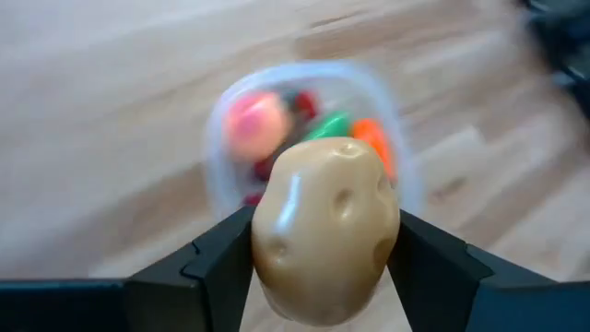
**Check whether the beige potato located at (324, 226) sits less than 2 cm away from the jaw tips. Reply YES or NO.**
NO

